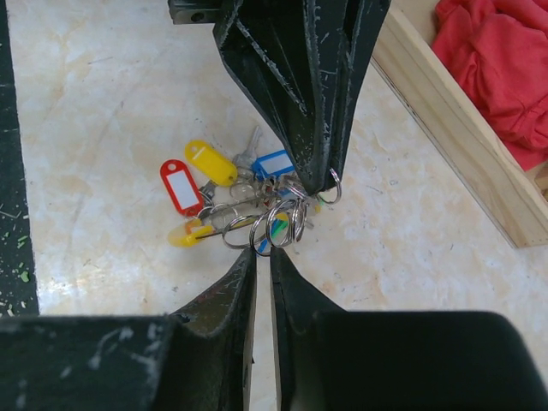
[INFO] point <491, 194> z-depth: 35.5 centimeters
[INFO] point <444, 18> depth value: 39.5 centimeters
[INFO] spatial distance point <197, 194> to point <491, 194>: 30.5 centimeters
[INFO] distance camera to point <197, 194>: 26.6 centimeters
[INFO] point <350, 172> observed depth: 32.3 centimeters
